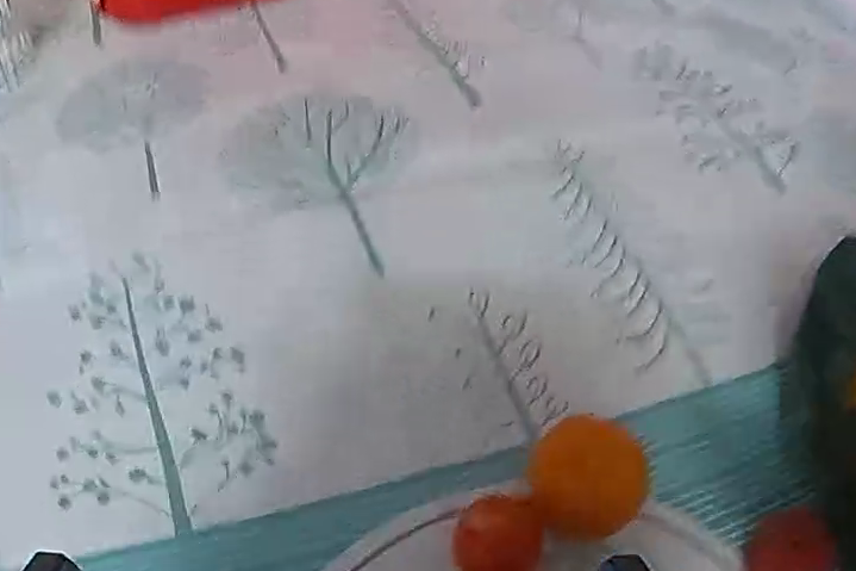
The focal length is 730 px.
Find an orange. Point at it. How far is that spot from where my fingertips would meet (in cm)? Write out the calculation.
Where the fingertips would meet: at (326, 561), depth ≈ 13.1 cm
Orange: at (586, 469), depth ≈ 21.7 cm
Ahead = object depth − fingertip depth = 21.7 − 13.1 = 8.6 cm
Right of the fingertips ≈ 8.1 cm
Down from the fingertips ≈ -0.4 cm
Distance = √(ahead² + right² + down²) = √(8.6² + 8.1² + (-0.4)²) = 11.8 cm
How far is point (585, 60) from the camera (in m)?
0.382
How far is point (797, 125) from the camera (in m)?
0.354
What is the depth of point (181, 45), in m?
0.400
